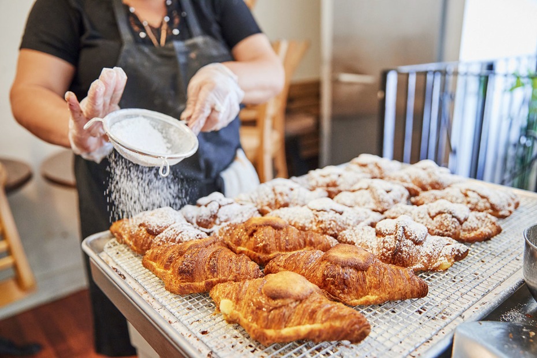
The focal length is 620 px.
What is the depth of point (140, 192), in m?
0.939
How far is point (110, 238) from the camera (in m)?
0.897
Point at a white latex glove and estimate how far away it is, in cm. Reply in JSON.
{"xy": [92, 109], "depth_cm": 86.3}
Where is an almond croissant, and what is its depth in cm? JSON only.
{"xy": [352, 275], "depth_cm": 73.0}
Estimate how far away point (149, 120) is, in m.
0.895
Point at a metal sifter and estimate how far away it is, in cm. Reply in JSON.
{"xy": [148, 138], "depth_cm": 87.9}
